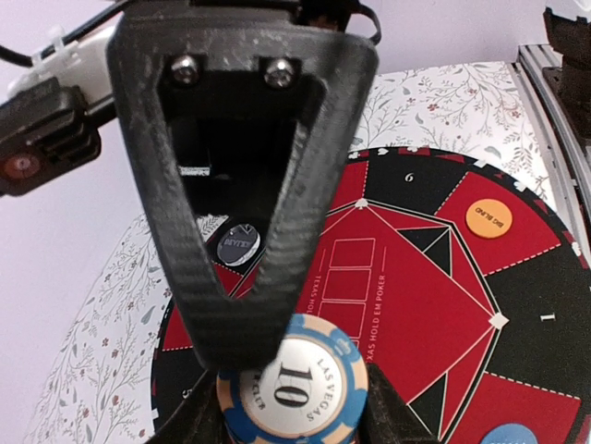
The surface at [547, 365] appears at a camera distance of 0.170 meters.
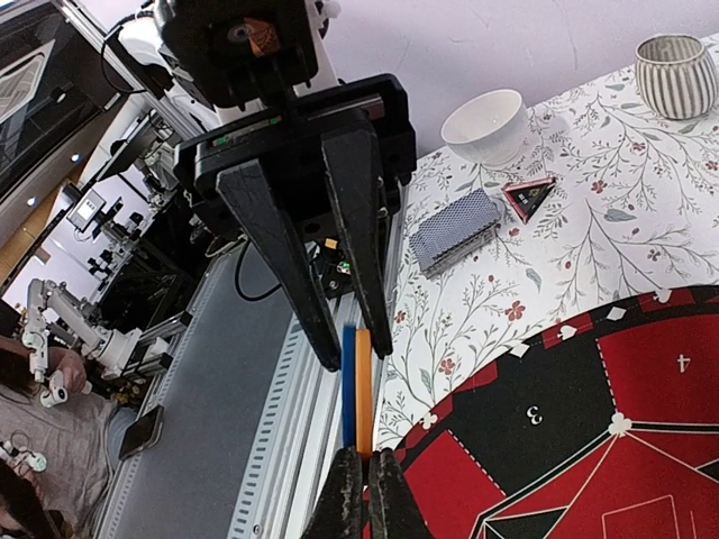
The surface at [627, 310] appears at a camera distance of 0.242 meters.
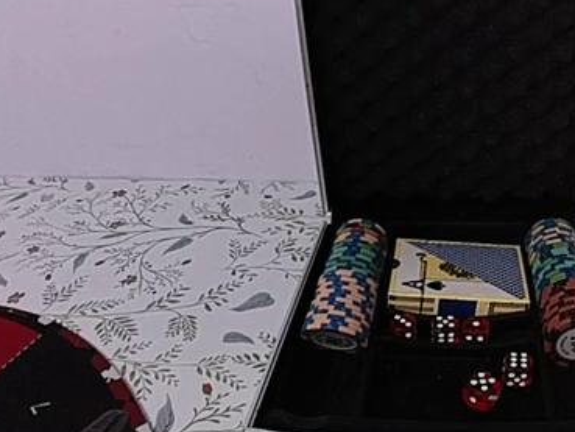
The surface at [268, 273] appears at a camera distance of 0.416 meters.
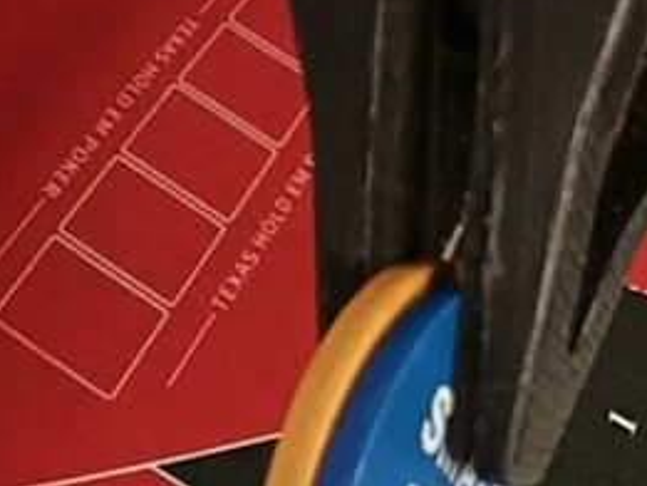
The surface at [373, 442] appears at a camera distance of 0.067 meters.
